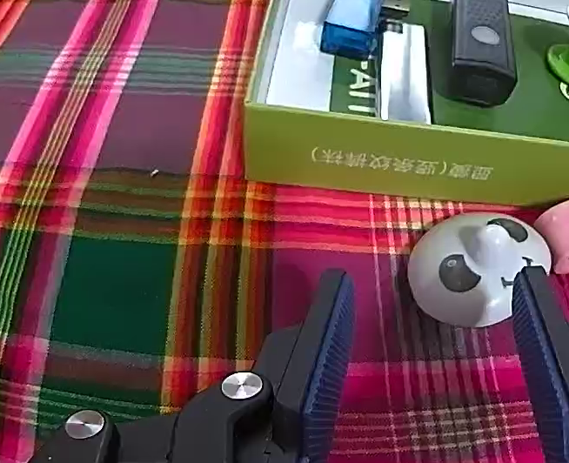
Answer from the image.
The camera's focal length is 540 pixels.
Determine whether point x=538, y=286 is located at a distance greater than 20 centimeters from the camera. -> no
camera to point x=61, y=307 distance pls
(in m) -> approx. 0.156 meters
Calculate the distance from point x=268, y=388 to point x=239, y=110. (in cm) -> approx. 13.7 centimeters
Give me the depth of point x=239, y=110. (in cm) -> approx. 20.2 centimeters
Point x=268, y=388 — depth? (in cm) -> approx. 8.6 centimeters
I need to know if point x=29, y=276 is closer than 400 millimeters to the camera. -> yes
